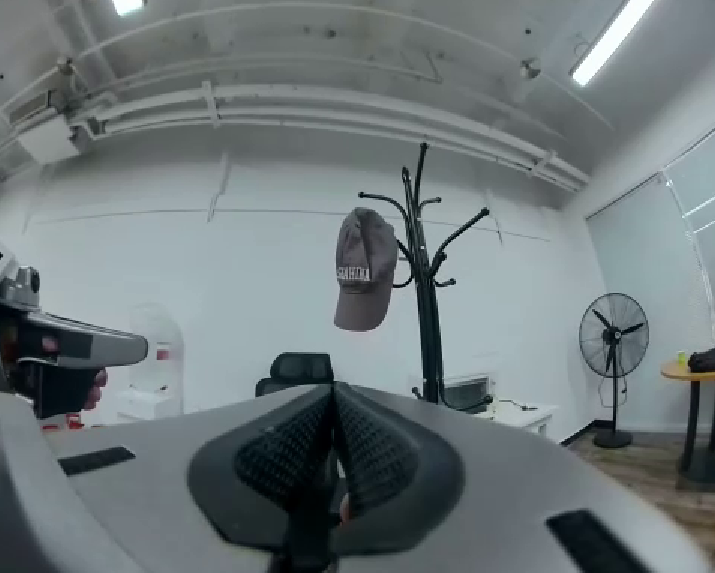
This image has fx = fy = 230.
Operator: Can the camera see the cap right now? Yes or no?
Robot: Yes.
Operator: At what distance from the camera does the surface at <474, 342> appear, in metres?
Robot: It's about 1.69 m away.
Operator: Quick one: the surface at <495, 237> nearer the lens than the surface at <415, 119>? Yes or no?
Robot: No.
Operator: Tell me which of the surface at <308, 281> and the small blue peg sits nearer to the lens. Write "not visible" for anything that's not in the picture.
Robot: not visible
